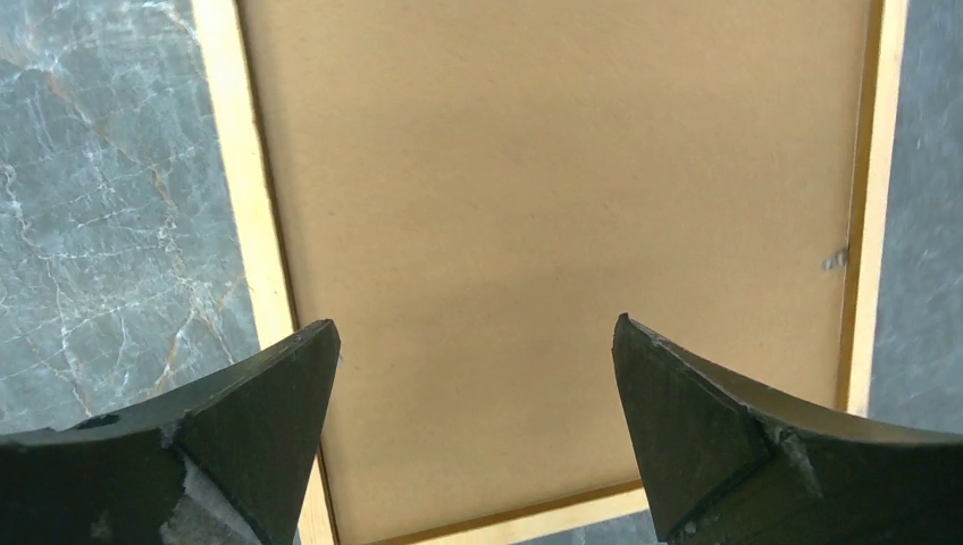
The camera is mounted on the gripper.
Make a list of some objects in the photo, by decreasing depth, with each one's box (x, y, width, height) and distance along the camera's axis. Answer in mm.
1. small gray object: [822, 248, 26, 23]; 285 mm
2. wooden framed board: [194, 0, 712, 544]; 231 mm

